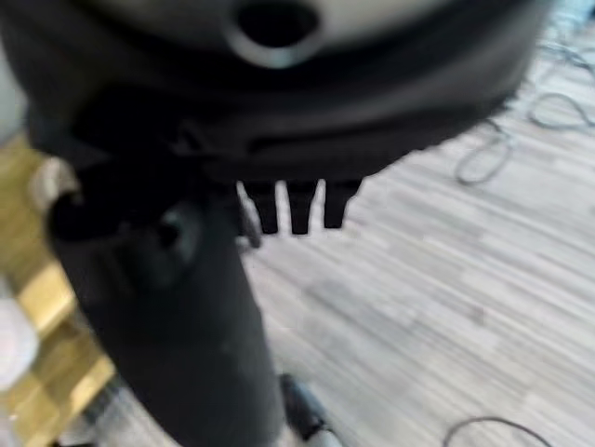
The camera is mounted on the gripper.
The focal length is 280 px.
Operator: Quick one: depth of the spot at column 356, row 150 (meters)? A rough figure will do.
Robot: 0.06 metres
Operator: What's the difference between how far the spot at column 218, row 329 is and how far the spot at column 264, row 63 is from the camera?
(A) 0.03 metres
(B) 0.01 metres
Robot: (A)
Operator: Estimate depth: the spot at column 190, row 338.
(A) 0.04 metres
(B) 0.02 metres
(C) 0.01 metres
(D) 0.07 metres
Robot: (D)
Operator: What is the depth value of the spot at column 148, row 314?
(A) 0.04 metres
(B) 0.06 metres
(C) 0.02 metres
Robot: (B)
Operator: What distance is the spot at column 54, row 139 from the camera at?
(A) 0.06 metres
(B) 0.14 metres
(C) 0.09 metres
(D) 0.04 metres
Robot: (A)
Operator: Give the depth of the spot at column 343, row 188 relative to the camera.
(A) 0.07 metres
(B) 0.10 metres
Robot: (B)
